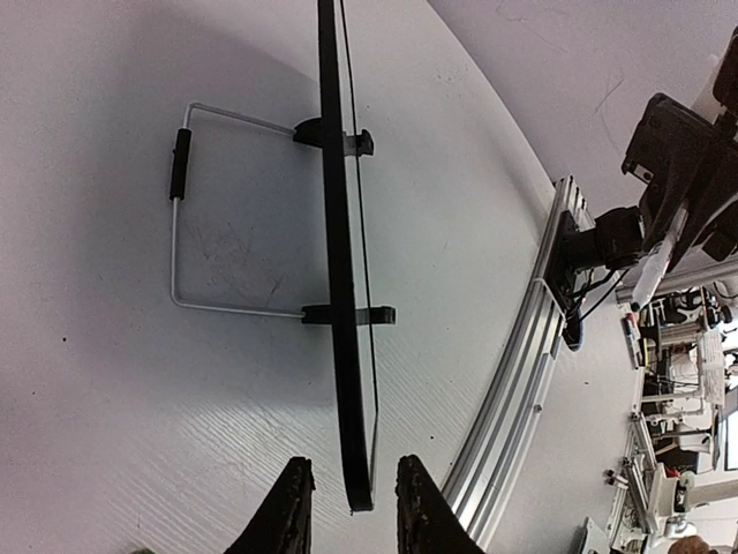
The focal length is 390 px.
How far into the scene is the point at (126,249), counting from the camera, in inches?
8.8
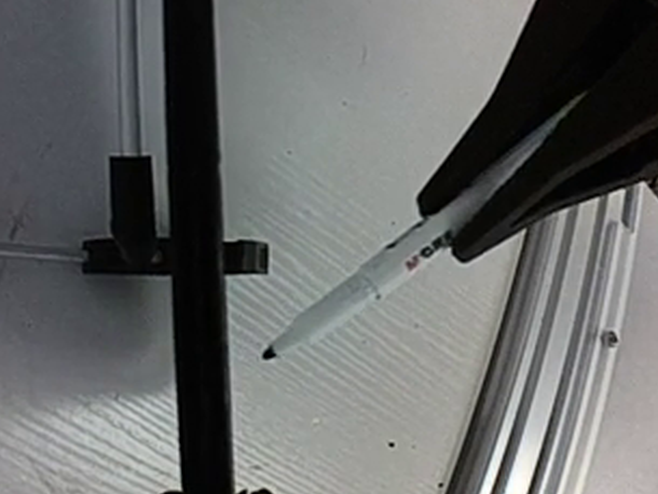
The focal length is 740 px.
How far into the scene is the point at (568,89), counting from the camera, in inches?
7.3
